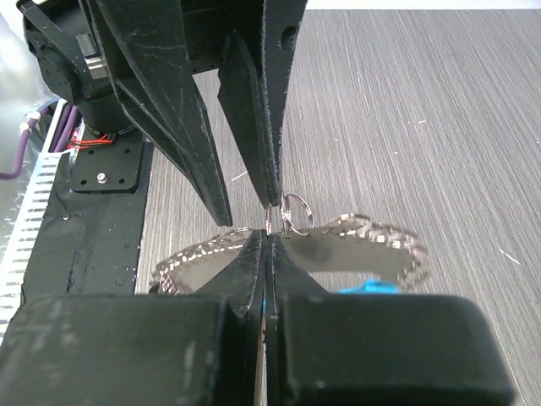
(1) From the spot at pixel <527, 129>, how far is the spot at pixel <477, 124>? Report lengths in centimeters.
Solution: 6.4
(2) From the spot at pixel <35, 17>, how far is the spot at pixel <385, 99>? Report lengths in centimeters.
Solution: 37.9
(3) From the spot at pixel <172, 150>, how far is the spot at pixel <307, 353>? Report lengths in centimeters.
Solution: 14.5
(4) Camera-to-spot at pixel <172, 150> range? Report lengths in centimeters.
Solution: 16.1
